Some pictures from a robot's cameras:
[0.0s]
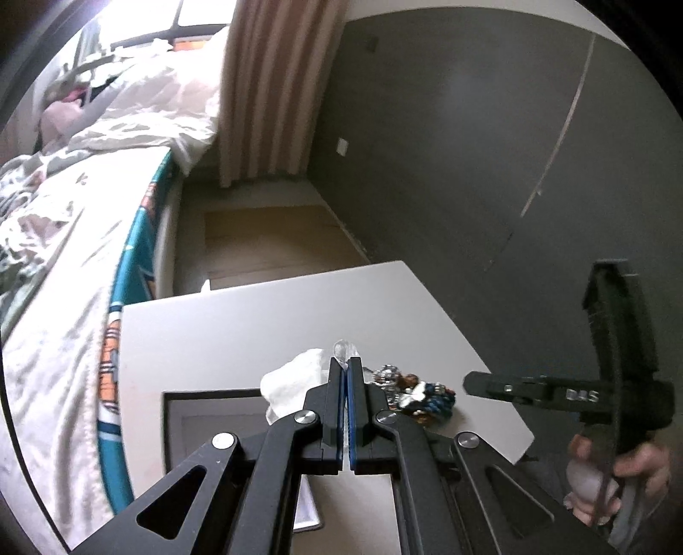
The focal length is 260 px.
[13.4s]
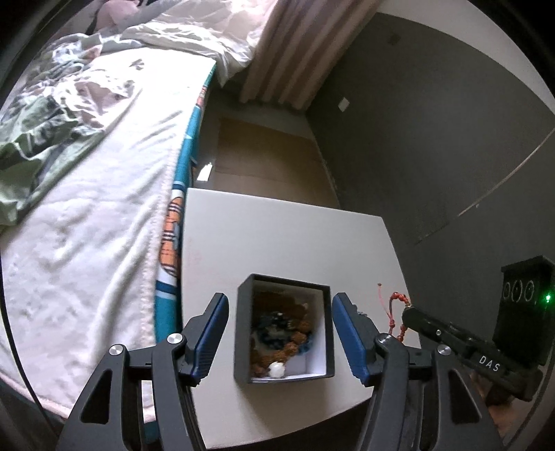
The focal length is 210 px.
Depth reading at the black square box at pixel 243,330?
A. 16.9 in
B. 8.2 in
B
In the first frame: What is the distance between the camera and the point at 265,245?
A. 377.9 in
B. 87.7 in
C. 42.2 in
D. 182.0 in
C
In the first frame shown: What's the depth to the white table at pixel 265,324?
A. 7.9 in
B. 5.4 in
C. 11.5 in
C
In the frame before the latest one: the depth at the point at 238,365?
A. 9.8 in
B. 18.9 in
A
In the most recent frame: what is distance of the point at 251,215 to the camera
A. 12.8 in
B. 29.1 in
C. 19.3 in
A
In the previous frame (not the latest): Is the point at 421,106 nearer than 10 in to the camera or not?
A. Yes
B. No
B
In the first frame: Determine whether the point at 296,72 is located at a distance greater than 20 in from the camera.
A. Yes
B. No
A
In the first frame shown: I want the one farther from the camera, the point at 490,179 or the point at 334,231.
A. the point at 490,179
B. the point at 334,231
B
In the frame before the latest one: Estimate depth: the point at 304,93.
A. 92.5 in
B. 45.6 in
B
